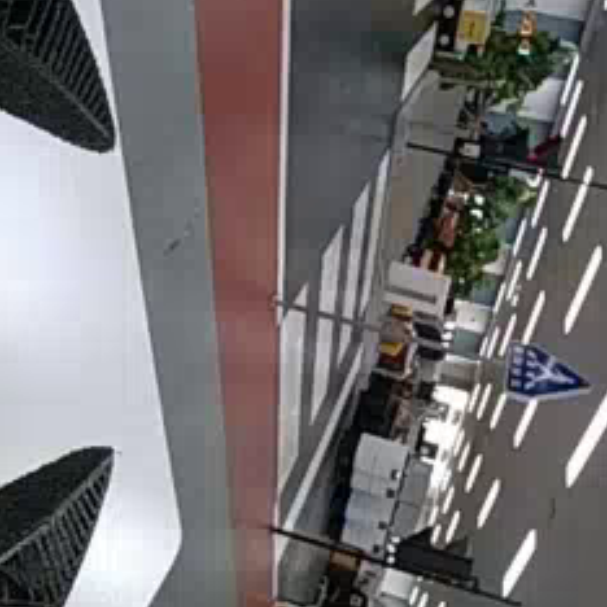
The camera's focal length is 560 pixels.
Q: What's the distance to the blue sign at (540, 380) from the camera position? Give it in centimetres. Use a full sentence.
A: Measured from the camera, the blue sign at (540, 380) is 325.2 cm away.
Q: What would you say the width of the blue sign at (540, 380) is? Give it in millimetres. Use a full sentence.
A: For the blue sign at (540, 380), the width is 423 mm.
